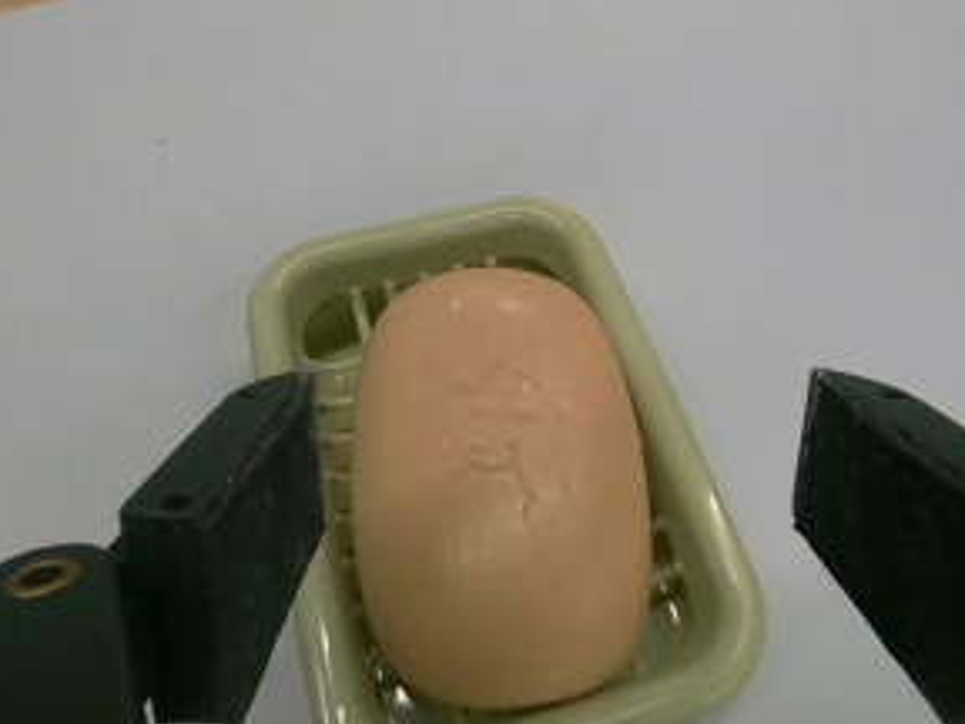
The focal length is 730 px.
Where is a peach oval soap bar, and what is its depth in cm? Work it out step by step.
Position in the image: (500, 467)
Edges: (500, 269), (500, 705)
Apparent size = 705 - 269 = 436 px
Real size ≈ 8.7 cm
Distance from the camera = focal length · real size / apparent size = 730 · 8.7 / 436 = 14.6 cm
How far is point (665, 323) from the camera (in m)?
0.201
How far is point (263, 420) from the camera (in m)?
0.086
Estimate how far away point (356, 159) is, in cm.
23.0
